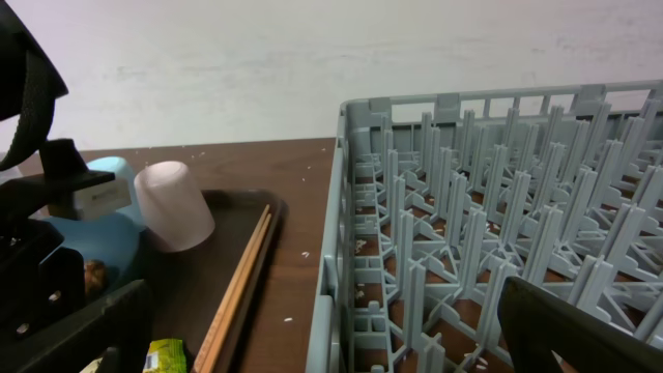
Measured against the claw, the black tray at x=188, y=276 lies left.
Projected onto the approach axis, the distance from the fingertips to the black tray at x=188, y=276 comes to 199 mm.
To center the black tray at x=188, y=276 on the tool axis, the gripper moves 145 mm to the left and 155 mm down.
